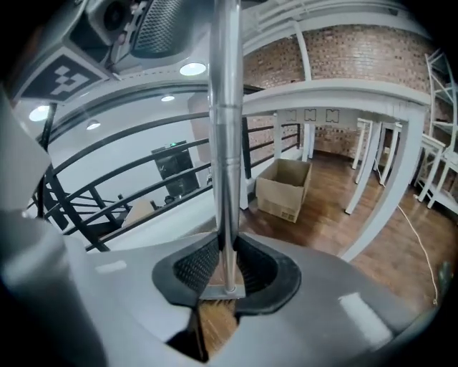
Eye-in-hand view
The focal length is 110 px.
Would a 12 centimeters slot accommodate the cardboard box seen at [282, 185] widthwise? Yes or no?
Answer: No
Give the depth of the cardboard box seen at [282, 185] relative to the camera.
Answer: 550 millimeters
